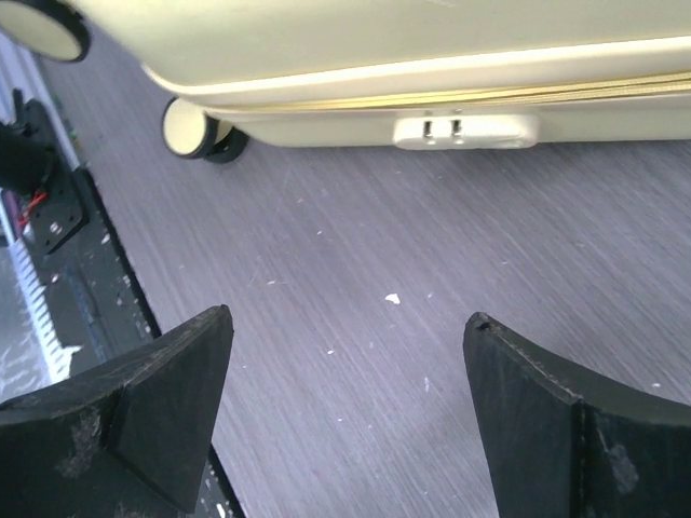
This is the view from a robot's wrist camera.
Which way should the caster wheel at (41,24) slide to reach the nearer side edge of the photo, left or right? Left.
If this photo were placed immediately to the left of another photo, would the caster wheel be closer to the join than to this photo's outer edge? No.
